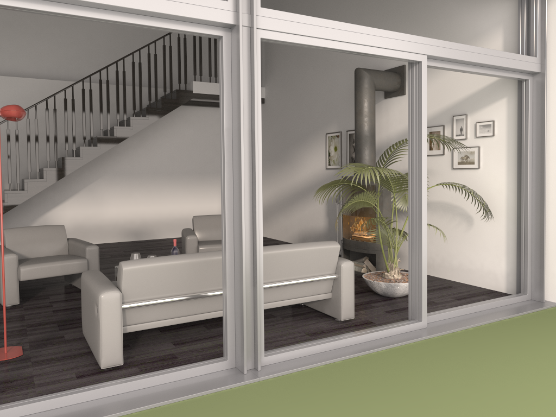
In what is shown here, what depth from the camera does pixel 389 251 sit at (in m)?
5.08

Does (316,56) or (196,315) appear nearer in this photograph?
(196,315)

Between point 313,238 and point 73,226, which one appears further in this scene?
point 73,226

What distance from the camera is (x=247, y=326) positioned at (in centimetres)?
310

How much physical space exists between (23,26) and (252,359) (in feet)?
28.9

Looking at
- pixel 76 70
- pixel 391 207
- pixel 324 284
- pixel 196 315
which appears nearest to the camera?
pixel 196 315

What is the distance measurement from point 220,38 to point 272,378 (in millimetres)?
2190

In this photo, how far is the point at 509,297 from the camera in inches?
181

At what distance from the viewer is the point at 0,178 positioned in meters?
3.44

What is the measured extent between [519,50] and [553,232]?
5.89 ft

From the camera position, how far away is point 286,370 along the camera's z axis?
311 cm

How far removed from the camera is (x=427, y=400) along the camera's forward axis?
272 centimetres

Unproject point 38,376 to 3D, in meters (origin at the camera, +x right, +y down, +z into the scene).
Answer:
(-1.54, 1.20, 3.10)

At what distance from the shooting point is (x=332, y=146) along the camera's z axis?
7648 millimetres

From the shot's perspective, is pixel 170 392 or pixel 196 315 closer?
pixel 170 392

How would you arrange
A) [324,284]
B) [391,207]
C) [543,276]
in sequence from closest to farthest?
[324,284] → [543,276] → [391,207]

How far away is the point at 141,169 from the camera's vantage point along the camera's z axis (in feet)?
30.9

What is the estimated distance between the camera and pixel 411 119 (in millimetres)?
3923

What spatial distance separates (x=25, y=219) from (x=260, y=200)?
22.5ft

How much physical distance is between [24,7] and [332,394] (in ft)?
8.88

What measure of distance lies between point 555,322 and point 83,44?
9.42 m

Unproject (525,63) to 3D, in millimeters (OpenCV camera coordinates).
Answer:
(2290, -1173, 4455)

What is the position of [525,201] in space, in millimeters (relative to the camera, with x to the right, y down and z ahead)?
(2414, 110, 4696)
